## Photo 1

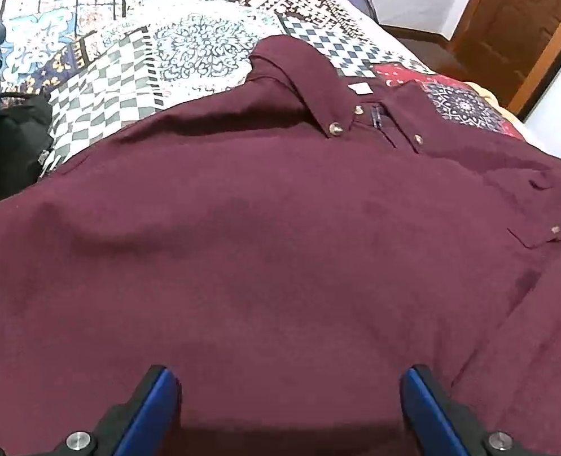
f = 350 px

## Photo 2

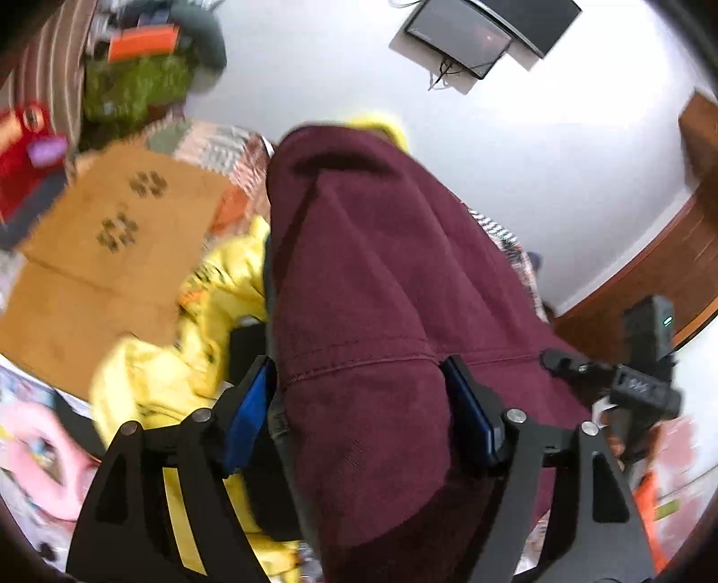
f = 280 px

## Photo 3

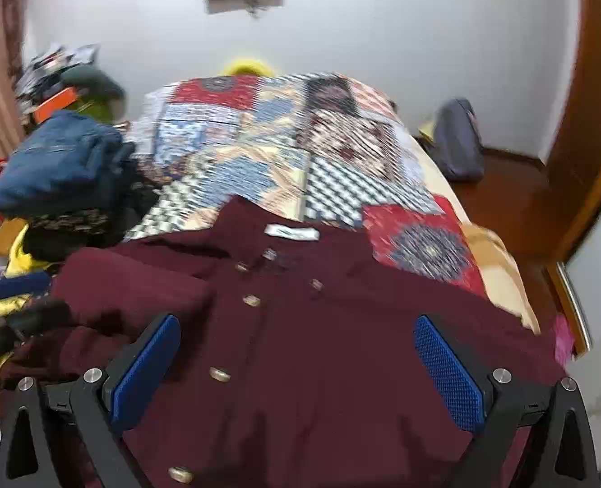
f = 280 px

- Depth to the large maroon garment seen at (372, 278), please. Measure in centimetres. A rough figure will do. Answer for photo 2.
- 11cm
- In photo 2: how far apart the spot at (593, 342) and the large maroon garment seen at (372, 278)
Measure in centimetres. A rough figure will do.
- 245cm
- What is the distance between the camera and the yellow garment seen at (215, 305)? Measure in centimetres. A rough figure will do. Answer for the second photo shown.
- 35cm
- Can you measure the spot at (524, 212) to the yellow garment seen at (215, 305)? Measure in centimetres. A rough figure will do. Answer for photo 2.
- 168cm
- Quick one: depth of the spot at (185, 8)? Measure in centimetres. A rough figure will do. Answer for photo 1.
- 35cm
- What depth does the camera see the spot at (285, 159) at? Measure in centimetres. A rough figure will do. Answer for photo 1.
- 19cm
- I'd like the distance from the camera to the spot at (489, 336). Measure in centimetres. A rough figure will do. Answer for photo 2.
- 15cm
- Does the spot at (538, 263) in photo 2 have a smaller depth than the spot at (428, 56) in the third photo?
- no
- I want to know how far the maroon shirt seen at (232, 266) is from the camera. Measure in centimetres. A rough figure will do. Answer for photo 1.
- 15cm
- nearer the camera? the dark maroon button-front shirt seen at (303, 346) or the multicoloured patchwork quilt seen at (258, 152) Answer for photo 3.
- the dark maroon button-front shirt
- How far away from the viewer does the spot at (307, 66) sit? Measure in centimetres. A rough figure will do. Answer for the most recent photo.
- 130cm
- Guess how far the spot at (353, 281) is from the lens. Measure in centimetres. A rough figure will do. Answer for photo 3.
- 32cm
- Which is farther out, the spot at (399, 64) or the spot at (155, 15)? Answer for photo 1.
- the spot at (399, 64)
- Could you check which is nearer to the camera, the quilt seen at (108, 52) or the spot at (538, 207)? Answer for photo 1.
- the spot at (538, 207)
